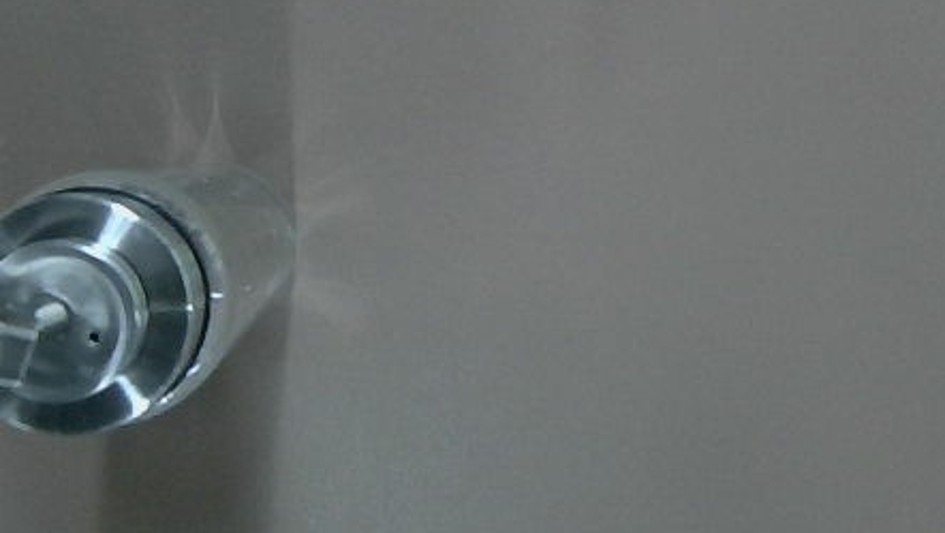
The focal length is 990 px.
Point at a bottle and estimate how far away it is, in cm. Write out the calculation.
Pixel: (101, 298)
Edge pixels: (15, 206), (208, 371)
Span in the image = √((208 − 15)² + (371 − 206)²) = 254 px
Physical span ≈ 5.6 cm
Depth = focal length × physical span / span in the image = 990 × 5.6 / 254 = 21.8 cm
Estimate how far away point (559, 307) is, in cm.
38.4
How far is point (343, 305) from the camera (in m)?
0.38
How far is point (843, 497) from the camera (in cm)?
39.7
